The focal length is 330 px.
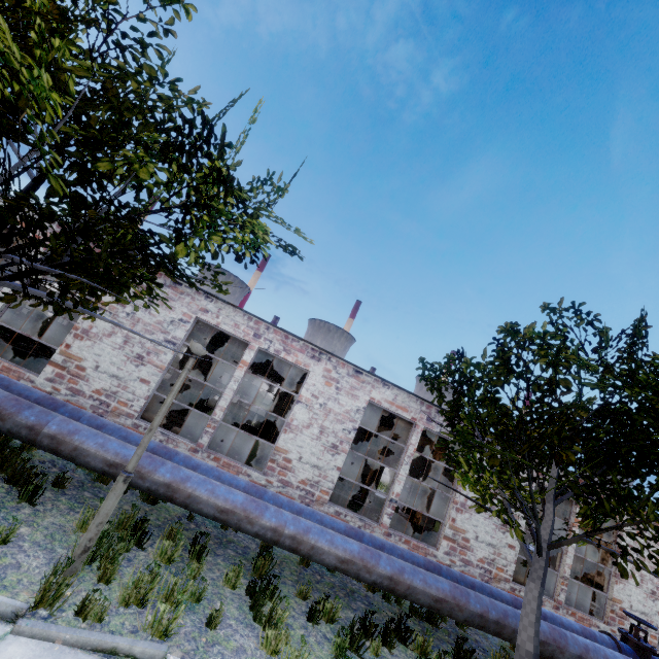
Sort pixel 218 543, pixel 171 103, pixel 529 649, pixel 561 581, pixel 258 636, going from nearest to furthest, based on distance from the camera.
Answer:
pixel 171 103 < pixel 258 636 < pixel 529 649 < pixel 218 543 < pixel 561 581

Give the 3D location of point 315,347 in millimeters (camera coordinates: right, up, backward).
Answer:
(-426, -552, -10102)

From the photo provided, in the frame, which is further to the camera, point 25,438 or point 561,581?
point 561,581

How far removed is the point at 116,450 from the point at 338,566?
4449 mm

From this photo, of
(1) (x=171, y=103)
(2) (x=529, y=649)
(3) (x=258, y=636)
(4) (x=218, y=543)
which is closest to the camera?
(1) (x=171, y=103)

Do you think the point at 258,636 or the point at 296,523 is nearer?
the point at 258,636

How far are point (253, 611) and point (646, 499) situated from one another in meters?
6.01

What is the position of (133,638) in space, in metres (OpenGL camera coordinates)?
(-2.24, -3.53, -3.76)

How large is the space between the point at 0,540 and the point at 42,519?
910mm

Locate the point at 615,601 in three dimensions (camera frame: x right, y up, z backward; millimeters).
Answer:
(9241, -8808, -10656)

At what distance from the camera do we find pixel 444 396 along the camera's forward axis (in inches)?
315

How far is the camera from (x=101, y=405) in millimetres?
8594

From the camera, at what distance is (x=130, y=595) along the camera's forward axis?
414 cm

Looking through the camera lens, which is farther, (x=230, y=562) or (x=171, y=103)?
(x=230, y=562)

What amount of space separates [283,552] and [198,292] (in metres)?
7.17

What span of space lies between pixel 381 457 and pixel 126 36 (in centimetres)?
1931

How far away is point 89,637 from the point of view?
338cm

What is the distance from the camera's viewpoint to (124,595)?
13.6 feet

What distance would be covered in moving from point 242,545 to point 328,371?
4.85 metres

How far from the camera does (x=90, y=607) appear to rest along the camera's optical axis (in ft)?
12.4

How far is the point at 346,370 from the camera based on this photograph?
33.4 ft

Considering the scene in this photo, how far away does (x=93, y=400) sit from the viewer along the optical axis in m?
8.58

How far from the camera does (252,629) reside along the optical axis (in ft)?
15.7
